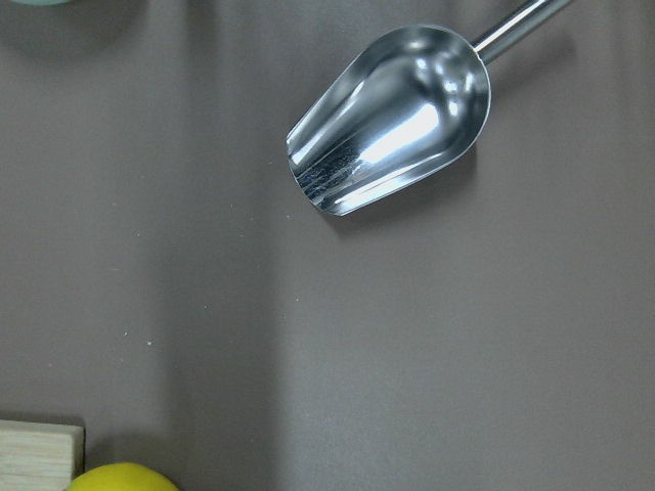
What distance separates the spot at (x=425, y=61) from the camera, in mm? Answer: That's 328 mm.
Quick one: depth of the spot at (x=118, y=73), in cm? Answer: Depth: 36.9 cm.
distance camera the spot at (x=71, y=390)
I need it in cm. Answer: 36.9 cm or so.
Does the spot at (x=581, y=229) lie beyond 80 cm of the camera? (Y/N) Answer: N
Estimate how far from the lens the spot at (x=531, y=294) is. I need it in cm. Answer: I'd estimate 35.5 cm.
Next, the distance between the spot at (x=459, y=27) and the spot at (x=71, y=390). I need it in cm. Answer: Roughly 41.1 cm in a straight line.
